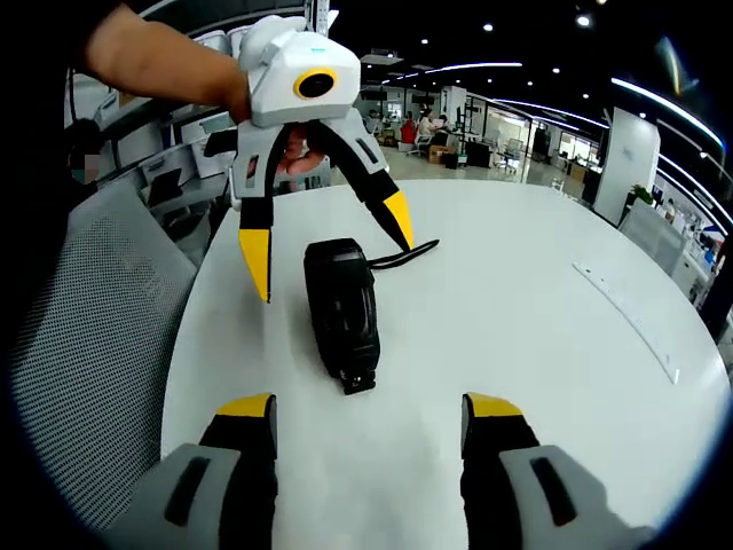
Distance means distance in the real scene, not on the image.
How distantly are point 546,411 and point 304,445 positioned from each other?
0.191 metres

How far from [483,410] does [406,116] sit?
20.540 ft

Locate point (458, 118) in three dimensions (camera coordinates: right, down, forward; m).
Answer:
(1.870, -3.511, 4.033)

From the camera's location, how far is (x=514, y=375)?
0.563 feet

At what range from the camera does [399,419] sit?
0.493 feet

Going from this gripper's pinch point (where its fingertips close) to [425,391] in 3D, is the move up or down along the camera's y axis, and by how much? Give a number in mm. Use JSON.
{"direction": "down", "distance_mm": 20}

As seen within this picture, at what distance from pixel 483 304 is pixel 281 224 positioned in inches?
13.37

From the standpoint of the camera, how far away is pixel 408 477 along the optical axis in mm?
117

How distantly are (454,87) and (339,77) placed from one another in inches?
250.20

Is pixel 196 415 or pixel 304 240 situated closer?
pixel 196 415

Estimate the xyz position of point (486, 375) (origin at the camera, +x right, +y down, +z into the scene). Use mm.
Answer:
(96, 76, 175)

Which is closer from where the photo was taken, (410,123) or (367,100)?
(410,123)

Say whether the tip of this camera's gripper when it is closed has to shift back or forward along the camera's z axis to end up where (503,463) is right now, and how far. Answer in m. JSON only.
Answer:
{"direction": "back", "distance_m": 0.078}

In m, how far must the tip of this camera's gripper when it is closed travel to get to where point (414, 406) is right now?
0.051

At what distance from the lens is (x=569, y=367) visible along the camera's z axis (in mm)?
168

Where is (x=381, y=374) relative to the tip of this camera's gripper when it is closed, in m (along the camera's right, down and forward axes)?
(0.005, 0.009, 0.055)

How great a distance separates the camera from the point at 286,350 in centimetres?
19.6

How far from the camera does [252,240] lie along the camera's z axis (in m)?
0.141

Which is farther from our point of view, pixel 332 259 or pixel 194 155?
pixel 194 155

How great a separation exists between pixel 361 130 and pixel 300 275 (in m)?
0.179

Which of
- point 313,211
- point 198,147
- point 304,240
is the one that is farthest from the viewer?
point 198,147

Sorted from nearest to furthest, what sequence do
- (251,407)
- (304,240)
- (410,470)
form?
(251,407)
(410,470)
(304,240)

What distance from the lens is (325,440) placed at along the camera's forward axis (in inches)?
5.41

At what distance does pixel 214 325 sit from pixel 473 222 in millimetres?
426

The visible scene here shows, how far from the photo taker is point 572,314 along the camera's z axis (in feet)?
0.731

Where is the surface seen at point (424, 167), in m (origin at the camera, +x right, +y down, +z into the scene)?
(0.933, -2.017, 3.810)

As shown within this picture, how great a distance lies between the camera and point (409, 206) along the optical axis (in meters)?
0.444
